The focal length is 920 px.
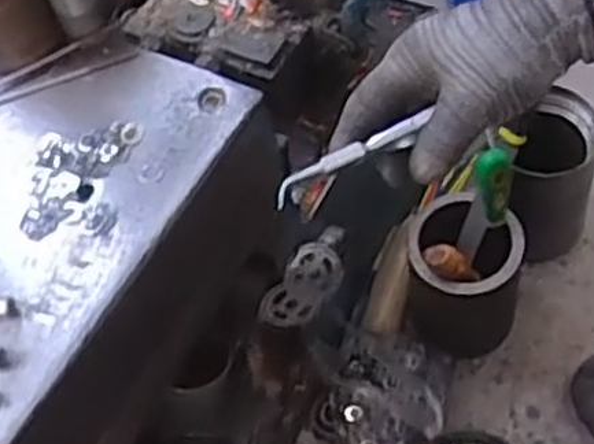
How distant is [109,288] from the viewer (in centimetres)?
57.4

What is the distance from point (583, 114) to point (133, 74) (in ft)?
1.615

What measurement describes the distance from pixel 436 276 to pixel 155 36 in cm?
33.5

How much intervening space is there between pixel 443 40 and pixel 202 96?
0.210 m

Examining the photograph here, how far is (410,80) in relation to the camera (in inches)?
19.98

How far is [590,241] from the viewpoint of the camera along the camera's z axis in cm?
101.6

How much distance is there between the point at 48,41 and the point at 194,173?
0.156 metres

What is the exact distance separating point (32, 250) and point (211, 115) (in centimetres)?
14.2

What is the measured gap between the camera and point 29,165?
0.628 meters

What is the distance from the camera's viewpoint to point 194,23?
2.615 ft

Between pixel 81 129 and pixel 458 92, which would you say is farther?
pixel 81 129

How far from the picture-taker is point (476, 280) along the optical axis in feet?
2.876

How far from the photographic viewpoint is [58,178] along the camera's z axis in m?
0.618

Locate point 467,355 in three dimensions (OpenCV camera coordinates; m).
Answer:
(0.183, 0.143, 0.989)

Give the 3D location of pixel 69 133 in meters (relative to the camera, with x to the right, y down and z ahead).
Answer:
(-0.152, -0.061, 0.640)

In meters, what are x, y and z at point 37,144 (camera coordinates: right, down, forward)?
(-0.171, -0.053, 0.639)

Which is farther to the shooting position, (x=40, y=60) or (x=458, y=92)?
(x=40, y=60)

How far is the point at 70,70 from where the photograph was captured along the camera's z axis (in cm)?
67.3

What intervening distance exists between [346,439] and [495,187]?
0.286 m

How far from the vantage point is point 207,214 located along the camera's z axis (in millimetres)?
798
